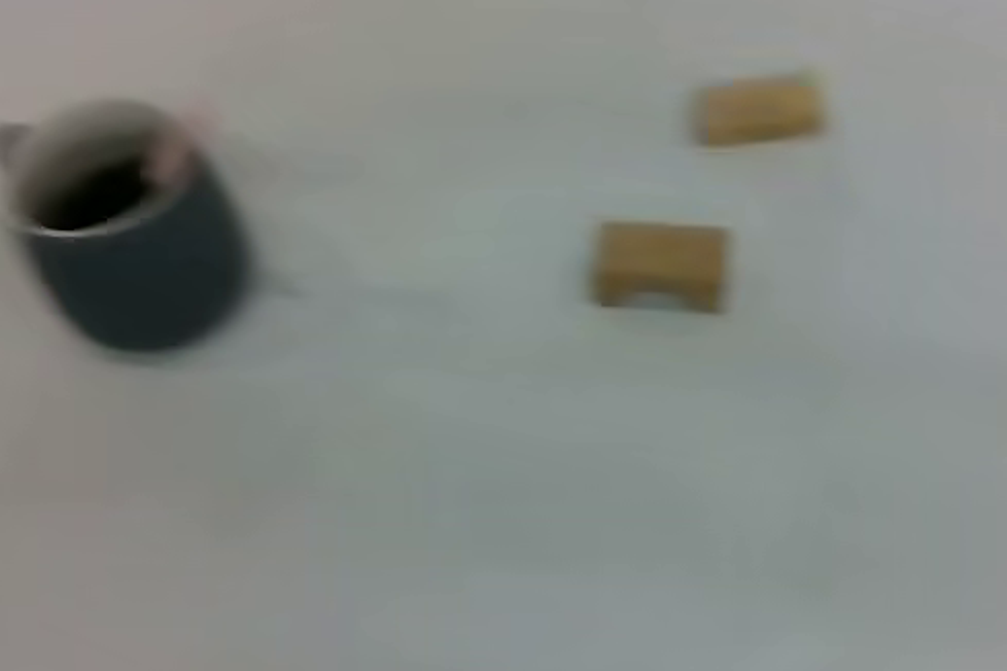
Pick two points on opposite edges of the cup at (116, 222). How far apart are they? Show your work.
True size ≈ 8.7 cm
Edges: (33, 265), (218, 172)
Size in the image = sqrt((218 - 33)^2 + (265 - 172)^2) = 207 px
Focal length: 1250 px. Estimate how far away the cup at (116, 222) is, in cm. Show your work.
Distance from the camera = focal length * true size / size in the image = 1250 * 8.7 / 207 = 52.5 cm
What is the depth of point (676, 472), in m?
0.548
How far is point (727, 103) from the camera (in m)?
0.644
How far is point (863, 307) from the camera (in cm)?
58.6
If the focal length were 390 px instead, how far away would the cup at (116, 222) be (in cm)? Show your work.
Distance from the camera = focal length * true size / size in the image = 390 * 8.7 / 207 = 16.4 cm
